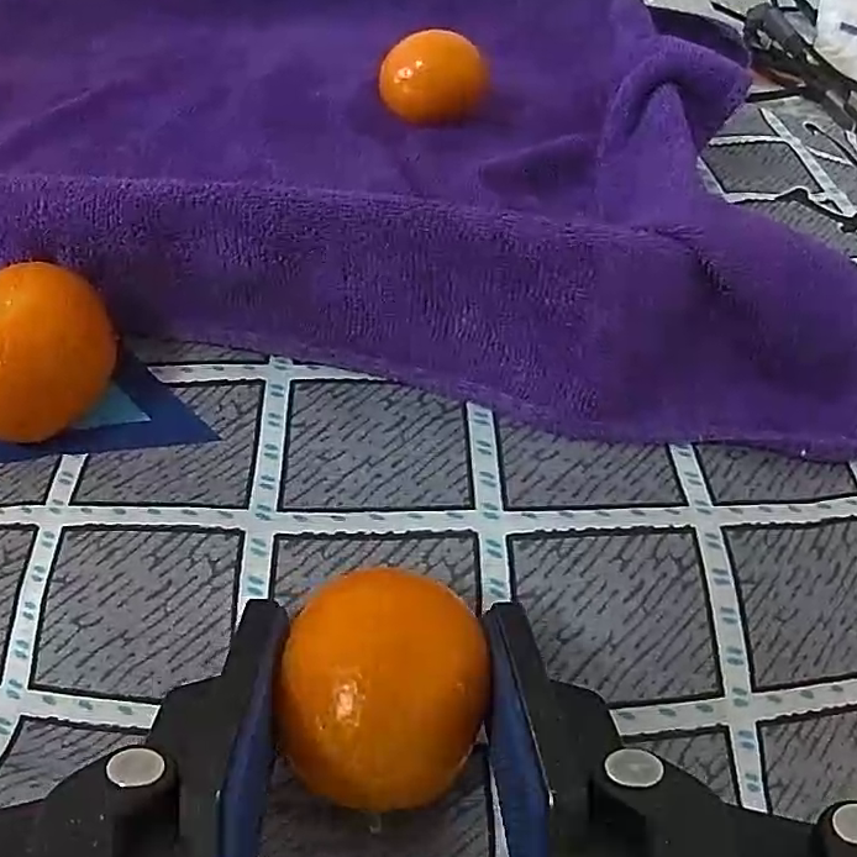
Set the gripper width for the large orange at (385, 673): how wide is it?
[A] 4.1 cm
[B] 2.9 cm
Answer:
B
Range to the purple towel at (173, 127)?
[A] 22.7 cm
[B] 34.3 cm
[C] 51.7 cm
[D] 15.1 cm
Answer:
A
